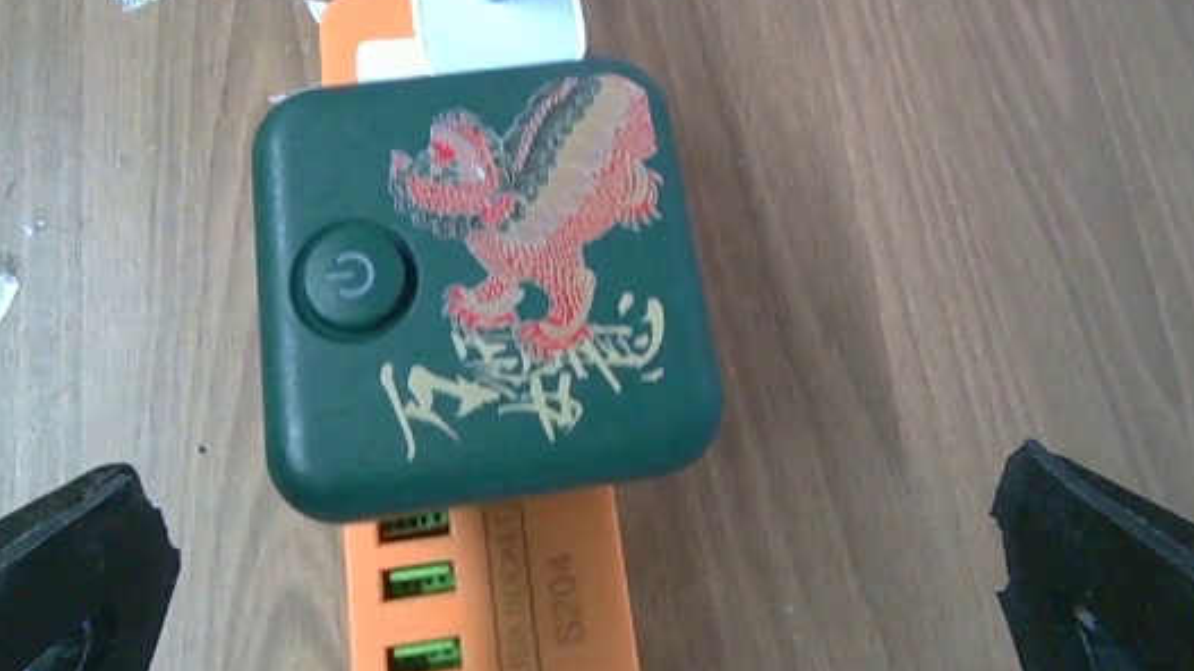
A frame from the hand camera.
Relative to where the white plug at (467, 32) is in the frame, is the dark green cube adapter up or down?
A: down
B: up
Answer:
A: down
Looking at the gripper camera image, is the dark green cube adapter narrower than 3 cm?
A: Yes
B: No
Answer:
B: No
